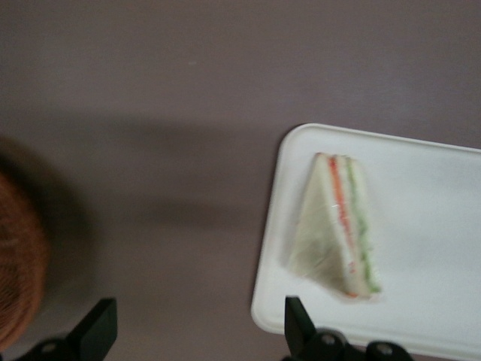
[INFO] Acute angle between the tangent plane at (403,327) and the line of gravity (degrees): 90
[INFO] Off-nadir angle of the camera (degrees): 12
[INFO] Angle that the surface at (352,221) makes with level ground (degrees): 48
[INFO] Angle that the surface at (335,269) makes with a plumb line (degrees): 5
